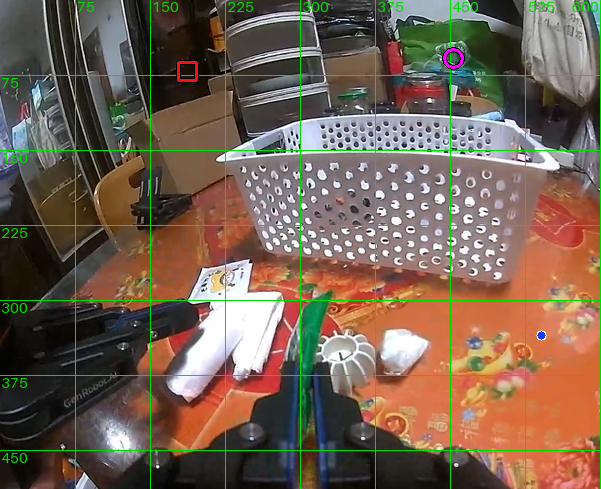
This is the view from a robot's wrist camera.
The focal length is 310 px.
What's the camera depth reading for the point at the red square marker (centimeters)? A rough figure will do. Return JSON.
{"value_cm": 114}
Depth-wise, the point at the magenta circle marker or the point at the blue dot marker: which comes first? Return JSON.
{"value": "point at the blue dot marker"}
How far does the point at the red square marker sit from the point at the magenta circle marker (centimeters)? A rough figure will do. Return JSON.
{"value_cm": 107}
